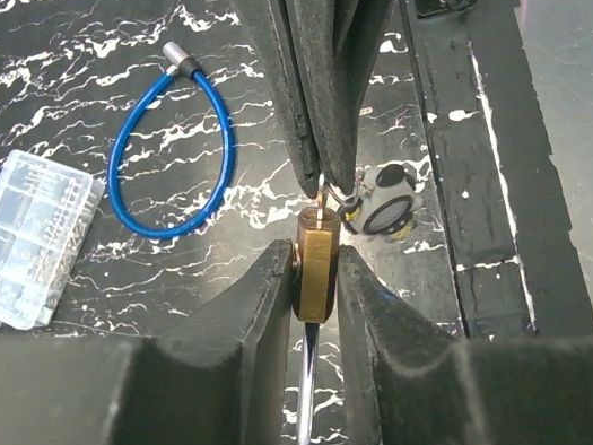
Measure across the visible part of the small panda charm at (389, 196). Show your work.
Physical span ≈ 8.3 cm
Endpoints: (366, 234), (407, 170)
Apparent span = √((407 − 366)² + (234 − 170)²) = 76 px
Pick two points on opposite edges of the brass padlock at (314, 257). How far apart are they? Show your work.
Physical span ≈ 1.0 cm
Endpoints: (298, 256), (337, 260)
Apparent span = √((337 − 298)² + (260 − 256)²) = 39 px
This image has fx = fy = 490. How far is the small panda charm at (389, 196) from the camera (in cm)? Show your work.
Depth = focal length × physical span ÷ apparent span = 490 × 8.3 ÷ 76 = 53.5 cm
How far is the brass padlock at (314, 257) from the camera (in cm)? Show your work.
Depth = focal length × physical span ÷ apparent span = 490 × 1.0 ÷ 39 = 12.6 cm
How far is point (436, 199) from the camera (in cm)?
52.5
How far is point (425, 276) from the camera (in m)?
0.509
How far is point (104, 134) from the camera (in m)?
0.658
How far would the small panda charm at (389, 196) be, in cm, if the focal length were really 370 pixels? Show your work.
Depth = focal length × physical span ÷ apparent span = 370 × 8.3 ÷ 76 = 40.4 cm
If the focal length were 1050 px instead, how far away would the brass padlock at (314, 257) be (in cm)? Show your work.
Depth = focal length × physical span ÷ apparent span = 1050 × 1.0 ÷ 39 = 26.9 cm
